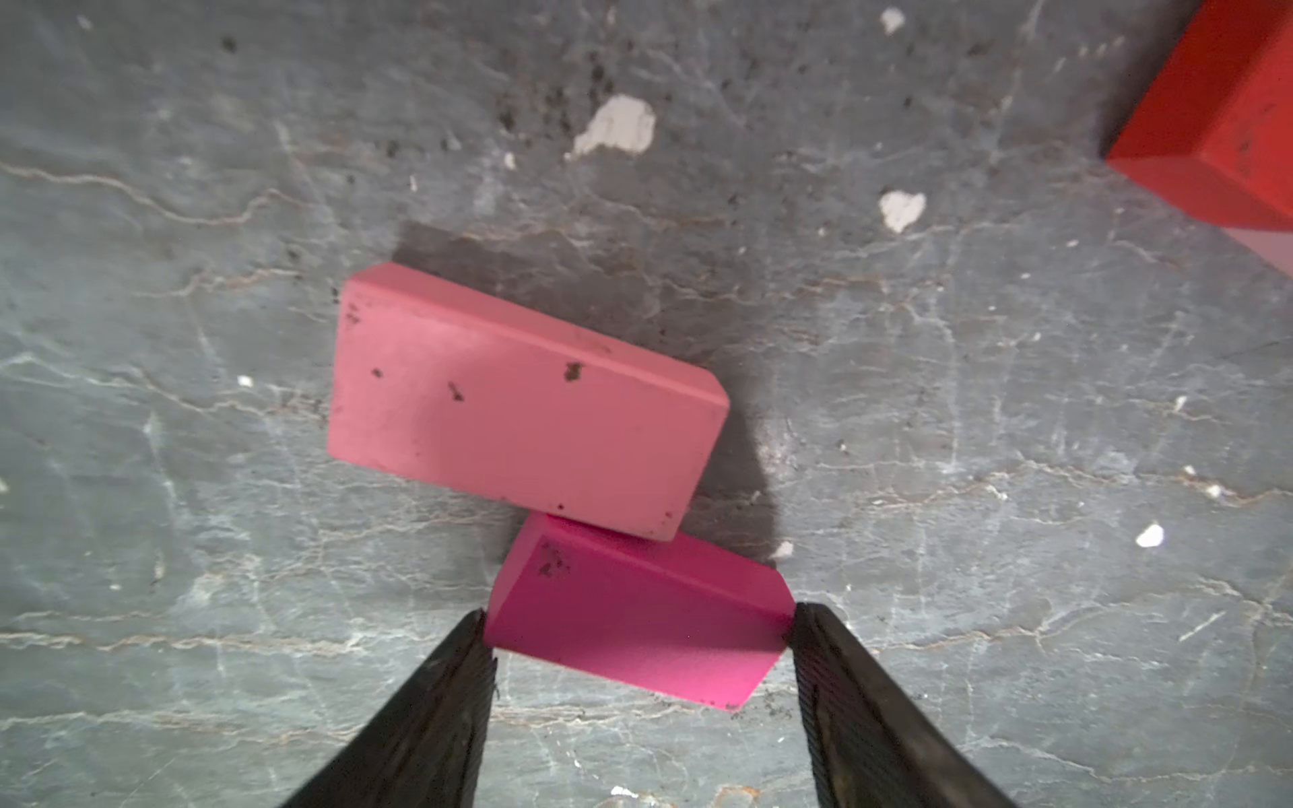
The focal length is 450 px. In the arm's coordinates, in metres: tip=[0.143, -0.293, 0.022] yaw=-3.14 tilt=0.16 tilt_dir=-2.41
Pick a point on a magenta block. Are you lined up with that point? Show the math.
Magenta block: at (651, 648)
Going straight down, the gripper lands at: (645, 641)
Error right in the image: about 0.000 m
Error up in the image: about 0.004 m
Image right, in the arm's axes = (cos(yaw), sin(yaw)) = (cos(-3.14), sin(-3.14)) = (-1.000, -0.002)
Image up, in the arm's axes = (-sin(yaw), cos(yaw)) = (0.002, -1.000)
Move = error right * image right + error up * image up = 0.000 * (-1.000, -0.002) + 0.004 * (0.002, -1.000) = (0.000, -0.004) m
New position = tip + move = (0.143, -0.293) + (0.000, -0.004) = (0.143, -0.297) m
Distance to move = sqrt(0.000^2 + (-0.004)^2) = 0.004 m
Lined up (within 0.02 m)? 0.004 < 0.02, so yes
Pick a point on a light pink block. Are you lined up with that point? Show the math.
Light pink block: at (516, 398)
Going straight down, the gripper lands at: (645, 641)
Error right in the image: about -0.021 m
Error up in the image: about 0.054 m
Image right, in the arm's axes = (cos(yaw), sin(yaw)) = (cos(-3.14), sin(-3.14)) = (-1.000, -0.002)
Image up, in the arm's axes = (-sin(yaw), cos(yaw)) = (0.002, -1.000)
Move = error right * image right + error up * image up = -0.021 * (-1.000, -0.002) + 0.054 * (0.002, -1.000) = (0.021, -0.054) m
New position = tip + move = (0.143, -0.293) + (0.021, -0.054) = (0.164, -0.347) m
Distance to move = sqrt(0.021^2 + (-0.054)^2) = 0.058 m
Lined up (within 0.02 m)? 0.058 >= 0.02, so no
